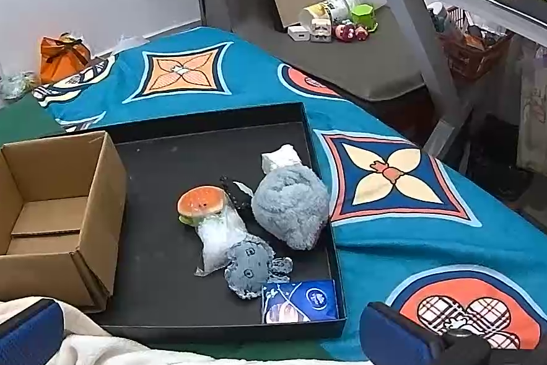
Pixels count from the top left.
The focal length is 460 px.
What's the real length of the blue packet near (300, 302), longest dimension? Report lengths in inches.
Looks like 2.8 inches.

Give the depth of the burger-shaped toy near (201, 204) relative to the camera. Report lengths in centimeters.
52.5 centimeters, roughly.

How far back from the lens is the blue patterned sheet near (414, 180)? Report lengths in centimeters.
Looks like 54.4 centimeters.

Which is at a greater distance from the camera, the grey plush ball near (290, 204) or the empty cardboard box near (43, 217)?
The empty cardboard box lies farther out.

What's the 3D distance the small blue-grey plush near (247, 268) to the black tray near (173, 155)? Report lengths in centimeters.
Best guess: 24.7 centimeters.

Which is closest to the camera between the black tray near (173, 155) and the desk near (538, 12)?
It's the desk.

